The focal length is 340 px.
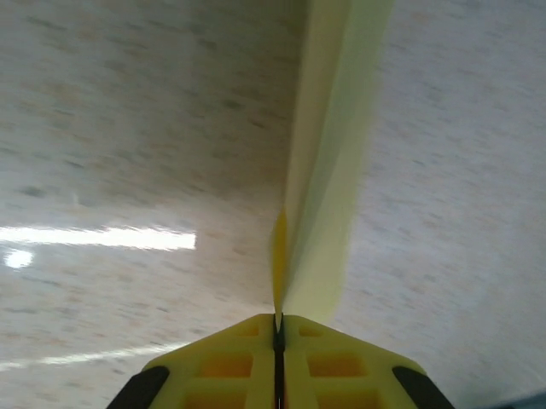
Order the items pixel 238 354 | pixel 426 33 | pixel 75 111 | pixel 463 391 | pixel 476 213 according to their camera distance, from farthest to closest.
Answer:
1. pixel 463 391
2. pixel 476 213
3. pixel 426 33
4. pixel 75 111
5. pixel 238 354

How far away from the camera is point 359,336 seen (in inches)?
7.99

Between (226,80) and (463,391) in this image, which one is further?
(463,391)

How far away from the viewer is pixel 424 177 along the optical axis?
0.17 metres

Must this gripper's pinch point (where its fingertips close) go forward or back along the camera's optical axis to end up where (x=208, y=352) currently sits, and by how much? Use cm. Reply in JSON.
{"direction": "back", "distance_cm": 2.4}

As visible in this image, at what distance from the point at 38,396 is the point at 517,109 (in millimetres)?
263

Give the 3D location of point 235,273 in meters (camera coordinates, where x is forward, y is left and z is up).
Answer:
(0.149, 0.017, -0.029)

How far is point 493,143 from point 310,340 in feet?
0.54

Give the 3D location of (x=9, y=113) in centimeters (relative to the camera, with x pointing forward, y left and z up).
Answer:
(9.6, 7.7, 2.7)

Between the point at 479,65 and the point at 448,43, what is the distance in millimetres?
23

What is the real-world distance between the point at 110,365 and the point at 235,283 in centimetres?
6.4

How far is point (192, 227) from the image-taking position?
0.434 ft

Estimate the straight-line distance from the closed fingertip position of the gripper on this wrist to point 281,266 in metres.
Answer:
0.07

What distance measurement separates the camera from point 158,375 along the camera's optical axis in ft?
0.20

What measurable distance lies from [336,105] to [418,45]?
0.139ft

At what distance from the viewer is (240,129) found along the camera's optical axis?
0.406 feet

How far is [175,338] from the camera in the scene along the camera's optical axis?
0.496ft

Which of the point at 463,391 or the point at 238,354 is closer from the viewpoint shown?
the point at 238,354

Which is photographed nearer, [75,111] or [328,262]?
[75,111]

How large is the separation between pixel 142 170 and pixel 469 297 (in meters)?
0.23

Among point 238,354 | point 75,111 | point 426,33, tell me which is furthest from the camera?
point 426,33

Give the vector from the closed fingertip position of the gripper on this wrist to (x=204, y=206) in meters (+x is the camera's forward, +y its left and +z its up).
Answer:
(0.038, 0.029, 0.035)

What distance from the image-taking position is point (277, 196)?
0.14 metres

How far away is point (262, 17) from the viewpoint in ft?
0.36

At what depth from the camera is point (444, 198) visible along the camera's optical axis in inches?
7.11

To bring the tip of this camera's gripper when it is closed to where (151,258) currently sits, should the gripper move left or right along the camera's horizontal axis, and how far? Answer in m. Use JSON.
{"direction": "left", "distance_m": 0.050}

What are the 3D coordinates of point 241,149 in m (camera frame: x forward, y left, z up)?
(0.127, 0.013, 0.022)
